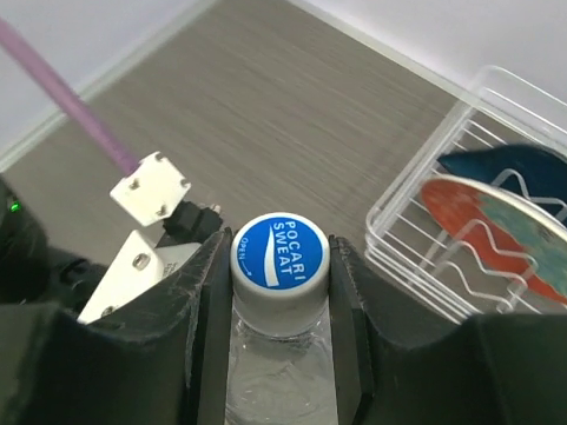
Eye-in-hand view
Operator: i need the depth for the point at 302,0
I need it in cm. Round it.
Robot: 79 cm
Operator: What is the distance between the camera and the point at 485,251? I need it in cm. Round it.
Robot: 54 cm
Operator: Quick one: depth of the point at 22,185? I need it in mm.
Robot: 618 mm
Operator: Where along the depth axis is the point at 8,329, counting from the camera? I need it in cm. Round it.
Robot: 4 cm
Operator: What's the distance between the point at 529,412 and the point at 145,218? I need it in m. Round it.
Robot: 0.14 m
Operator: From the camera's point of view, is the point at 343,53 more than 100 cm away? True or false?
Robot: false
